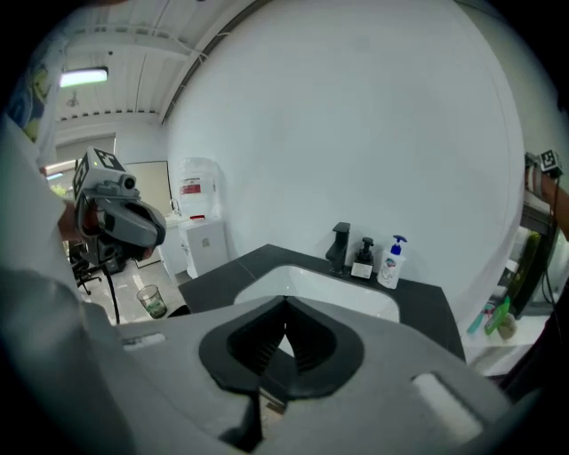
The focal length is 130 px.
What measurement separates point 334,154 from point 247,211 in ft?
1.845

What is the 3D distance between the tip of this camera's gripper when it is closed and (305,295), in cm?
45.0

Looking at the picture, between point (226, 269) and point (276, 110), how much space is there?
0.743 metres

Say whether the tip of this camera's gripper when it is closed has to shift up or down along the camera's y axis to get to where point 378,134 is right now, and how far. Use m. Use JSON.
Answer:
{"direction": "up", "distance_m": 0.351}

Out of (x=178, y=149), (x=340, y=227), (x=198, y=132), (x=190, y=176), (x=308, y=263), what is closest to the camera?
(x=340, y=227)

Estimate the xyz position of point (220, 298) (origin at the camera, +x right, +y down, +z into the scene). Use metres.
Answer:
(-0.190, 0.212, 0.352)

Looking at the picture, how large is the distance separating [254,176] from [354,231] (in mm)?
557

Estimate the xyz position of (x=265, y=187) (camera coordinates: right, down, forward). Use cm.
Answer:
(-9.8, -20.4, 66.1)

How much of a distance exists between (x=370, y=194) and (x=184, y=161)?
107.2cm

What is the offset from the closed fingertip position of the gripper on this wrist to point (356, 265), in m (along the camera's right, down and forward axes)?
(0.243, 0.074, 0.300)

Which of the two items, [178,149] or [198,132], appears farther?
[178,149]

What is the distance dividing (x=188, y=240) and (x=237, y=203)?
41.5cm

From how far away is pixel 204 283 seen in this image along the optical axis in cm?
40.8

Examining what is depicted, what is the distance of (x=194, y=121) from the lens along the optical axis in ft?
3.391

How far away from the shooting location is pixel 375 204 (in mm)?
397

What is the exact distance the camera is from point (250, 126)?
0.629 m

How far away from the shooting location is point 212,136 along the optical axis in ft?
2.845

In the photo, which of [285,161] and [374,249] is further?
[285,161]

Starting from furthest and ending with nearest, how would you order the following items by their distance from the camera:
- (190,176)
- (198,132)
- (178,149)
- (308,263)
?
(178,149) > (198,132) > (190,176) > (308,263)

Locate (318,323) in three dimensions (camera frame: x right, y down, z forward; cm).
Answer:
(1.9, 5.5, 6.5)

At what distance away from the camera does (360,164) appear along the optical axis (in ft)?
1.292

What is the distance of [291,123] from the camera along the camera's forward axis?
49.5 cm

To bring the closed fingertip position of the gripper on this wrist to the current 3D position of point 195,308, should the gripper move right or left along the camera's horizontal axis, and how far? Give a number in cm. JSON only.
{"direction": "left", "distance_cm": 24.4}

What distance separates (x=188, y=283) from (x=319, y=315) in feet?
1.660

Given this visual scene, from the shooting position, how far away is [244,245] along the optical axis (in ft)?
2.922

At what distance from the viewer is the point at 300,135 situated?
49.0 cm

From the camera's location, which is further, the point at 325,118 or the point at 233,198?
the point at 233,198
